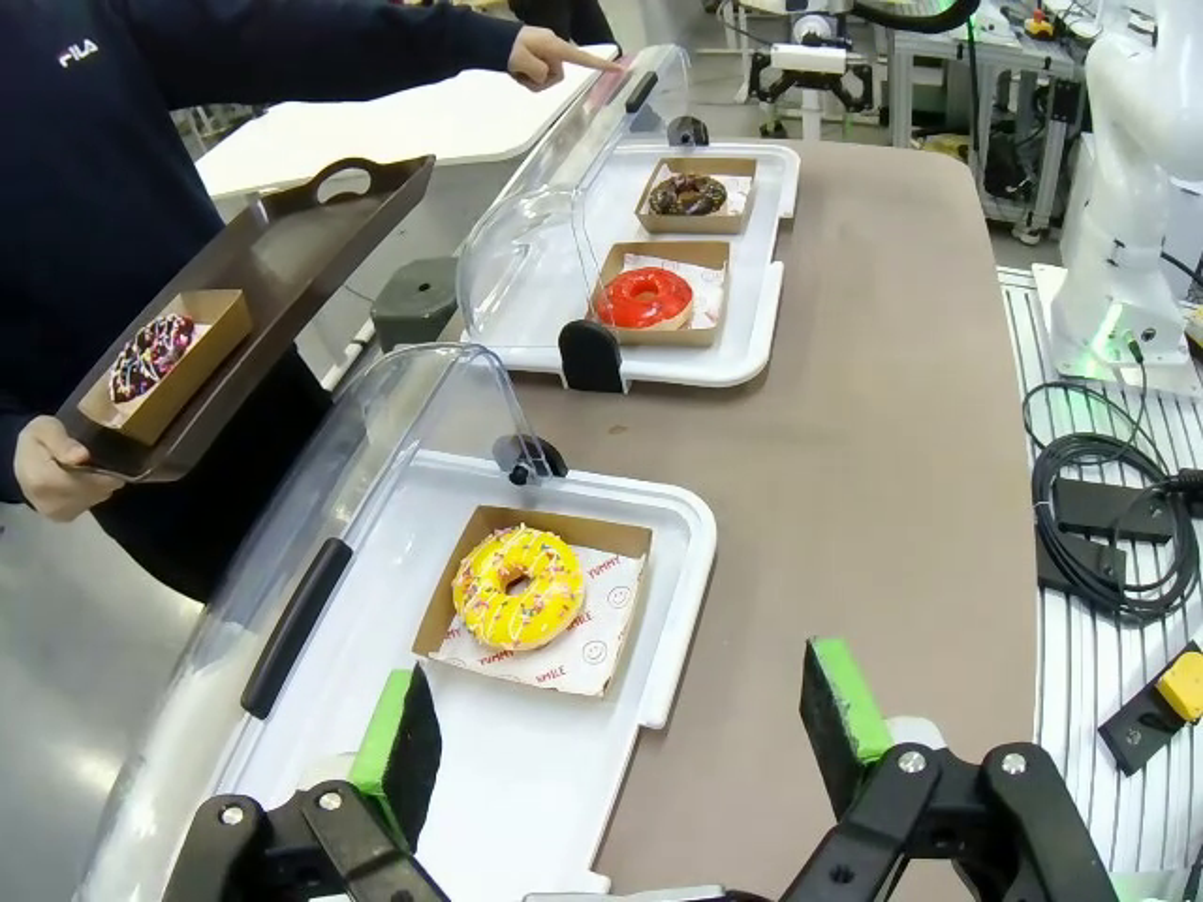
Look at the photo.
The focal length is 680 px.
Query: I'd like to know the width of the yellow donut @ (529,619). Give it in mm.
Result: The yellow donut @ (529,619): about 92 mm.
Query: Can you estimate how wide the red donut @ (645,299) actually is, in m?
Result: That'd be about 0.086 m.
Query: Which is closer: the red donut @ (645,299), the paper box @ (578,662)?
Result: That's the paper box.
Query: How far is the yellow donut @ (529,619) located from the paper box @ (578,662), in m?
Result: Close to 0.045 m.
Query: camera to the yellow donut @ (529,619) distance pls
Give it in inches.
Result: 17.7 in, roughly.
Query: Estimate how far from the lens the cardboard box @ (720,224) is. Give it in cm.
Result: 72.5 cm.
